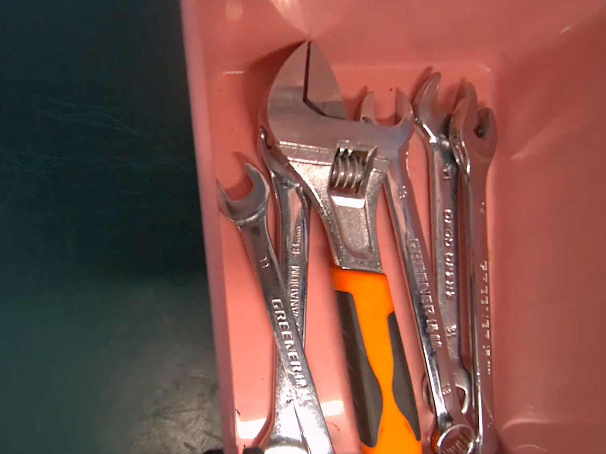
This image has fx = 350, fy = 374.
Is it the case that point (562, 224) lies farther from the camera than point (43, 334)? Answer yes or no.
Answer:
Yes
Taking point (290, 237) as the closer one, how much farther is point (495, 87)? I need it in cm. Tell me briefly.
Answer:
Roughly 2.5cm farther from the camera.
What's nearer the camera in this picture, point (399, 377) or point (81, 180)? Tell me briefly.
Answer:
Should be point (81, 180).
Compute the depth of point (5, 43) in camera coordinates. I need it in cm. Tell me briefly.
Answer:
The depth is 12.9cm.
How far do you reckon point (5, 43) is from point (81, 180)? I need it in cm. Tell me briefly.
Answer:
Straight line: 5.9cm.
